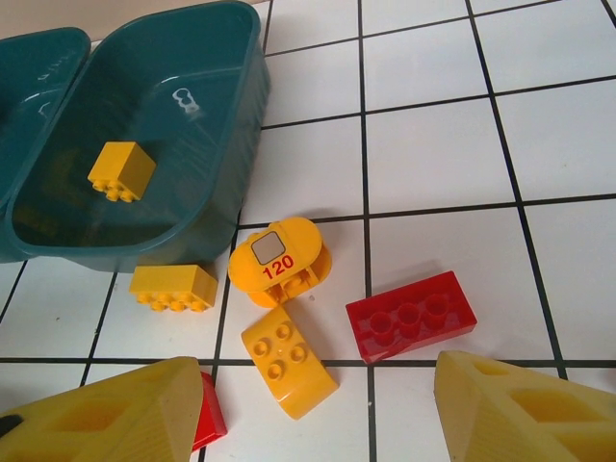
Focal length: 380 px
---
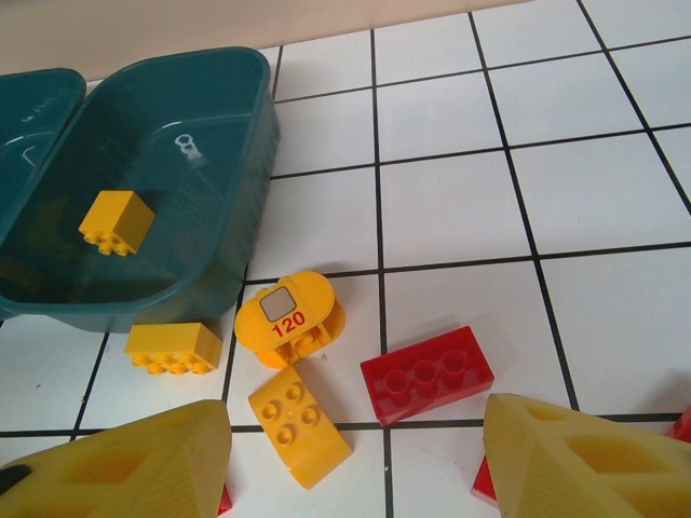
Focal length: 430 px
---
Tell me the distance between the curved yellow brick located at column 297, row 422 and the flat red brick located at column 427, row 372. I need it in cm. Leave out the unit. 7.4
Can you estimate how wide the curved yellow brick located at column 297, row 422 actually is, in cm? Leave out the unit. 3.1
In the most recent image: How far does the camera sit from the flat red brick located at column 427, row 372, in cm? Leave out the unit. 22.5
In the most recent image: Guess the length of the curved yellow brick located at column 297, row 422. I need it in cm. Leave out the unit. 6.0
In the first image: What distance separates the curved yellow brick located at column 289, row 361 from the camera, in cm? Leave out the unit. 21.6
